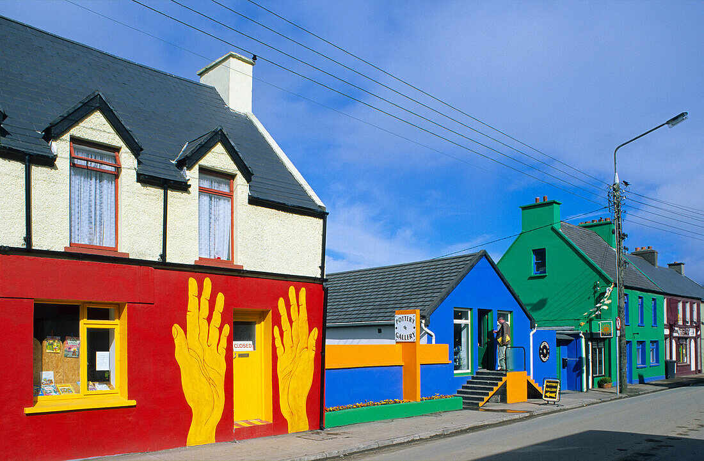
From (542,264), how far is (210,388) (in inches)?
1043

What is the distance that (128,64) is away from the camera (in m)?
14.3

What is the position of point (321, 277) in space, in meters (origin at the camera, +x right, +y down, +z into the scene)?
(-0.73, 1.13, 14.33)

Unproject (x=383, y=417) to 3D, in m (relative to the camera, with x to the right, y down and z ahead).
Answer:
(0.81, 4.86, 15.44)

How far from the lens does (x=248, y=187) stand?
13141 mm

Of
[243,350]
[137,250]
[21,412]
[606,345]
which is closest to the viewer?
[21,412]

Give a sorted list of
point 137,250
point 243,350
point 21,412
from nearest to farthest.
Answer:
point 21,412 → point 137,250 → point 243,350

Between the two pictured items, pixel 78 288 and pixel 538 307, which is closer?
pixel 78 288

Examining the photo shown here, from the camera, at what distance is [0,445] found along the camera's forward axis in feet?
29.7

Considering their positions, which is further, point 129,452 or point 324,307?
point 324,307

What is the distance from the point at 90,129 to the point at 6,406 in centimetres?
488

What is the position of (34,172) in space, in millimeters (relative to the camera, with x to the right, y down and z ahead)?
(-5317, -976, 9961)

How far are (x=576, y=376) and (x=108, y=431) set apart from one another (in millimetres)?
22003

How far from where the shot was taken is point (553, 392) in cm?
1956

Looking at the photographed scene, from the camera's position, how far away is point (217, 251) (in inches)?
494

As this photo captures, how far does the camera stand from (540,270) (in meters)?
34.5

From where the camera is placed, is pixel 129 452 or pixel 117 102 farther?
pixel 117 102

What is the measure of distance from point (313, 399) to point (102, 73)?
8.83 m

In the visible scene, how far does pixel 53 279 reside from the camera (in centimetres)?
995

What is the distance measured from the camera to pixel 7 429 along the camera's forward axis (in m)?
9.15

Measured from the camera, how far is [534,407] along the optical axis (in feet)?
62.2

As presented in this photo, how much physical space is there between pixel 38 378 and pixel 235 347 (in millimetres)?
4098

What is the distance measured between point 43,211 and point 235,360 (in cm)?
515
